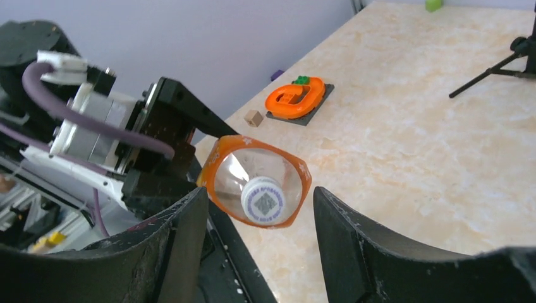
(1) Figure out the distance from the fingertips to the white cap near (263,196).
[a] 2.0 inches
[b] 3.3 inches
[c] 1.3 inches
Solution: [c] 1.3 inches
